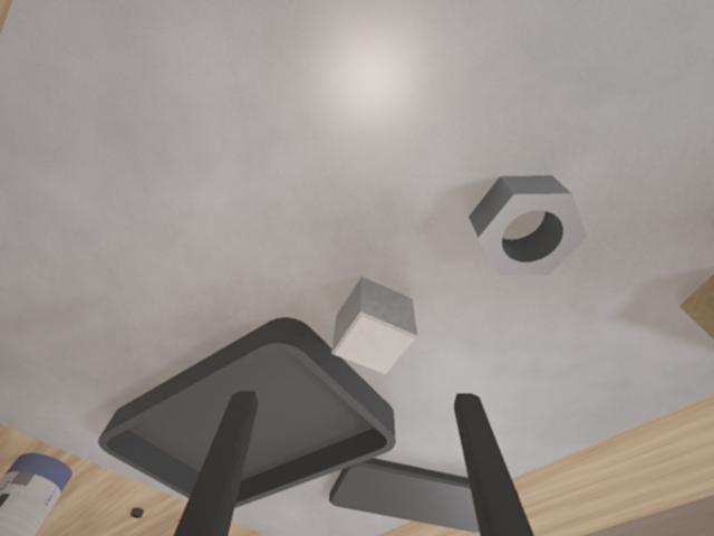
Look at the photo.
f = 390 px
[INFO] proximity winner the block at pixel (374, 326) vs the phone at pixel (406, 494): The block.
[INFO] sensor-to-tray at pixel (286, 421) distance: 26.5 centimetres.
[INFO] the surface at (292, 331) depth (from camera): 20.9 centimetres.
[INFO] distance between the block at pixel (374, 326) and the nut at pixel (540, 241): 8.4 centimetres.
[INFO] depth difference (the surface at (703, 457) farther than the nut at pixel (540, 241)): 10.5 centimetres.
[INFO] the surface at (372, 419) z-depth: 23.3 centimetres.
[INFO] range delta the surface at (90, 488) minus the surface at (13, 534): 6.5 centimetres.
[INFO] the tray at pixel (286, 421) to the phone at pixel (406, 494) straight line: 12.0 centimetres.
